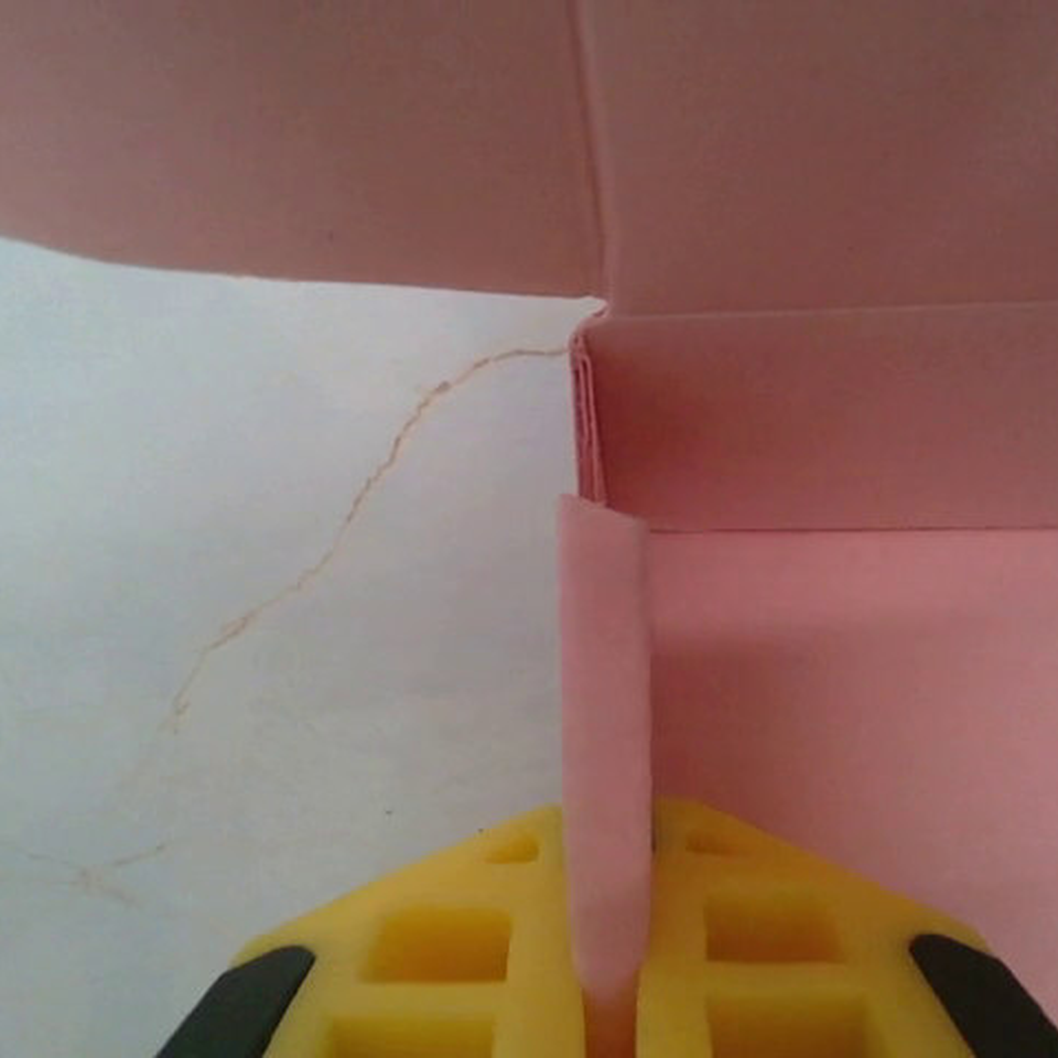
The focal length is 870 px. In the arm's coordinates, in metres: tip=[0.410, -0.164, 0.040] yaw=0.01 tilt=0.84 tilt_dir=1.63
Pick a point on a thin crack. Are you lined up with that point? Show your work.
Thin crack: at (232, 629)
Going straight down, the gripper lands at: (612, 850)
Gap right in the image ≈ -0.059 m
Gap up in the image ≈ 0.033 m
Image right, in the arm's axes = (cos(yaw), sin(yaw)) = (cos(0.01), sin(0.01)) = (1.000, 0.010)
Image up, in the arm's axes = (-sin(yaw), cos(yaw)) = (-0.010, 1.000)
Move = gap right × image right + gap up × image up = -0.059 × (1.000, 0.010) + 0.033 × (-0.010, 1.000) = (-0.059, 0.032) m
Target = tip + move = (0.410, -0.164) + (-0.059, 0.032) = (0.351, -0.132) m
Distance to move = √((-0.059)² + 0.032²) = 0.067 m
Lined up (within 0.02 m)? 0.067 ≥ 0.02, so no
